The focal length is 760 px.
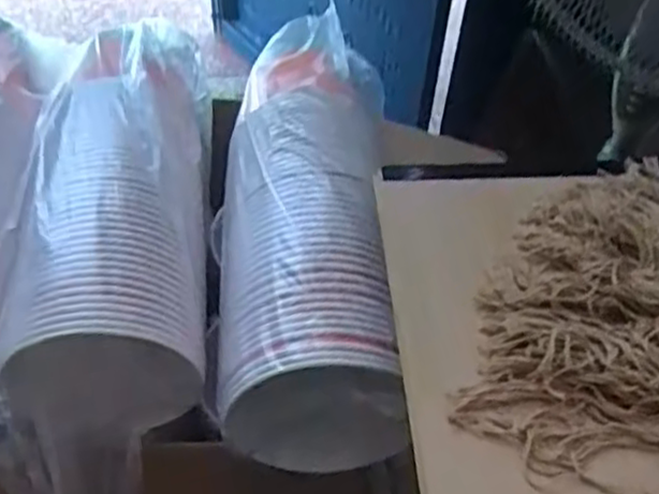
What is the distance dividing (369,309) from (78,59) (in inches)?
23.86

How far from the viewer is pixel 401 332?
1.825 ft

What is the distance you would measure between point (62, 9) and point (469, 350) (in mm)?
2240

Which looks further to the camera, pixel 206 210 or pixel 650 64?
pixel 650 64

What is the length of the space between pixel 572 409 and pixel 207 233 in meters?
0.450

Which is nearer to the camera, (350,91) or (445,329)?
(445,329)

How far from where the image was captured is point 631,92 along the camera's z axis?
0.973 metres

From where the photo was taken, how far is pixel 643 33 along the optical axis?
92.1 cm

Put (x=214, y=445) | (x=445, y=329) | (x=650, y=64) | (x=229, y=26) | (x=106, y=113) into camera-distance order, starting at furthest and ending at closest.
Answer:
(x=229, y=26), (x=650, y=64), (x=106, y=113), (x=214, y=445), (x=445, y=329)

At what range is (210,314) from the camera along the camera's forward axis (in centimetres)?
79.8

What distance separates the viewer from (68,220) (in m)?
0.668

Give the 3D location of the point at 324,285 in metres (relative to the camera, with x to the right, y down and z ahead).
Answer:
(-0.004, 0.032, 0.629)

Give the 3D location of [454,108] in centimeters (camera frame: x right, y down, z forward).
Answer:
(23.5, -26.1, 144.9)

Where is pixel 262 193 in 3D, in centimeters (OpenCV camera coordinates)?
(-6.3, -5.1, 72.0)

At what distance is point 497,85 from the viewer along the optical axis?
4.784 feet

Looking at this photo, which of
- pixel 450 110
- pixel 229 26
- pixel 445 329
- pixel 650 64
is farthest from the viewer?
pixel 229 26

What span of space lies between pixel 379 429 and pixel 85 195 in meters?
0.334

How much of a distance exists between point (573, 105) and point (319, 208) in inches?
40.46

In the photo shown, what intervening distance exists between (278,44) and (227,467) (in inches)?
19.69

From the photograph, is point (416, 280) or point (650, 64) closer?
point (416, 280)

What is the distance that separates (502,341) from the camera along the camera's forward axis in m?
0.528

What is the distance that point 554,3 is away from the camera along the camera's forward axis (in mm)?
953

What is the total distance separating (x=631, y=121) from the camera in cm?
100.1
